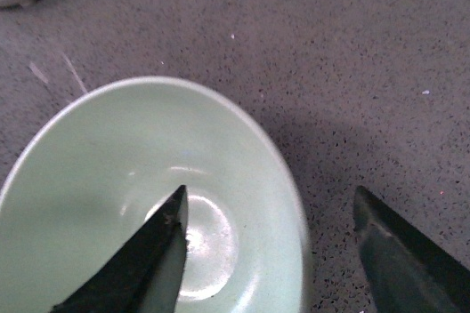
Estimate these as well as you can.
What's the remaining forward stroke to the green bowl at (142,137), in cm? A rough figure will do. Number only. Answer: 6
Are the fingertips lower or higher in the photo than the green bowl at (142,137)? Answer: Lower
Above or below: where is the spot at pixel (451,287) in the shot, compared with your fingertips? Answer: Below
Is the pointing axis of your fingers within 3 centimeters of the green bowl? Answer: Nope
